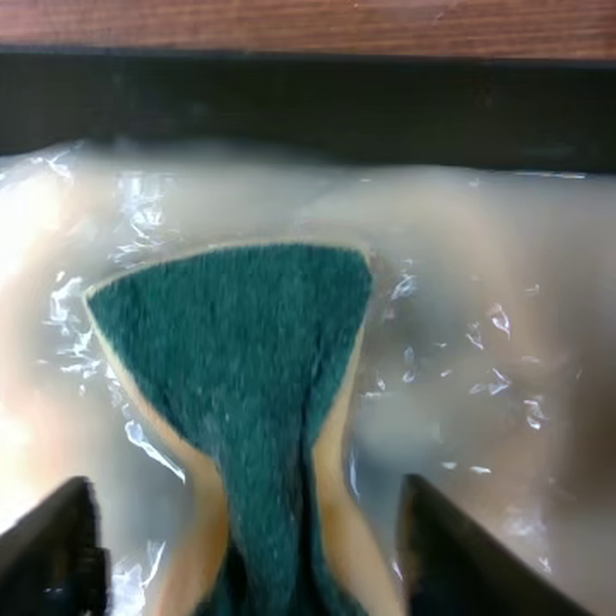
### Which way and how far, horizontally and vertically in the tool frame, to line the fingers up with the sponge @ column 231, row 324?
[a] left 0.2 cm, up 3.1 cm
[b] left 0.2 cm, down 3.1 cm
[a] left 0.2 cm, up 3.1 cm

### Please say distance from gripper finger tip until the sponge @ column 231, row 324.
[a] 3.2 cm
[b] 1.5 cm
[a] 3.2 cm

